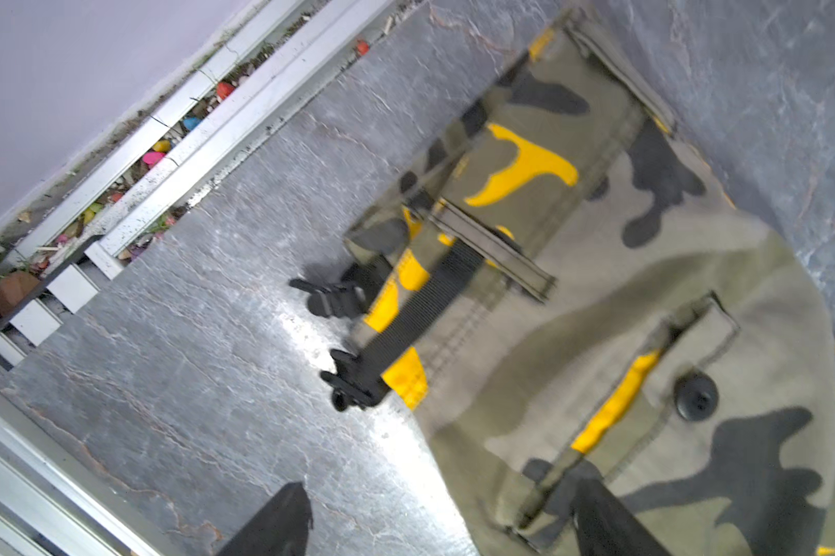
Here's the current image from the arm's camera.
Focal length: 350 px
(1) Which vertical edge of the frame is not the closest one to the black button at x=695, y=390, left or right?
Solution: left
(2) If the photo were flipped horizontally, which side would the black button at x=695, y=390 be on, right or left?
Solution: left
